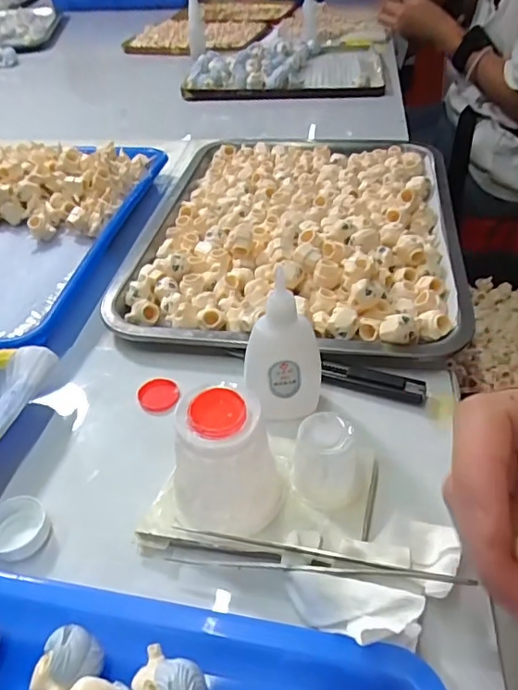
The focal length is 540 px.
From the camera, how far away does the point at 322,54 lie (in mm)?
894

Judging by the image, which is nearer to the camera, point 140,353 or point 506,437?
point 506,437

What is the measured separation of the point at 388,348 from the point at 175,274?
0.563 feet

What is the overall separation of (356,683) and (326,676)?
1.1 centimetres

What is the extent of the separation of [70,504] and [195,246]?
0.790ft

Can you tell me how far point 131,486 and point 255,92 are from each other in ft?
2.107

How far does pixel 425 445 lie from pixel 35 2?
149.4cm

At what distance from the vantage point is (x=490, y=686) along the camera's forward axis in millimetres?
213

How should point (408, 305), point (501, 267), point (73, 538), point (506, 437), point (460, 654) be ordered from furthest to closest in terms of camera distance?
1. point (501, 267)
2. point (408, 305)
3. point (73, 538)
4. point (460, 654)
5. point (506, 437)

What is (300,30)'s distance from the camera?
0.973 m

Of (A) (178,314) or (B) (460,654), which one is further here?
(A) (178,314)

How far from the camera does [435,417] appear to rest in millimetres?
316

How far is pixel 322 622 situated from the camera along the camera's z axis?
0.225 meters

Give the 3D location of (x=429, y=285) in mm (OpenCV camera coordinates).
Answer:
(122, -43, 382)

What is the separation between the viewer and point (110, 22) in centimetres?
114.6

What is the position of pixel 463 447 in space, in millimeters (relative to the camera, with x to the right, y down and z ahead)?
(62, 31, 162)

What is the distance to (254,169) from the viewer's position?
0.549 meters

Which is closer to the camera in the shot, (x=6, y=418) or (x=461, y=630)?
(x=461, y=630)

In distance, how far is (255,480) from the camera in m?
0.264

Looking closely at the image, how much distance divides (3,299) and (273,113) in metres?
0.553

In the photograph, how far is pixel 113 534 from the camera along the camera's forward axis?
0.899ft

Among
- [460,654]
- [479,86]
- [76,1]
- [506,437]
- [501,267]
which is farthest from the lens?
[76,1]

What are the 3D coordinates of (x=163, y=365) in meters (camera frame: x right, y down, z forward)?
(-0.065, 0.014, 0.364)
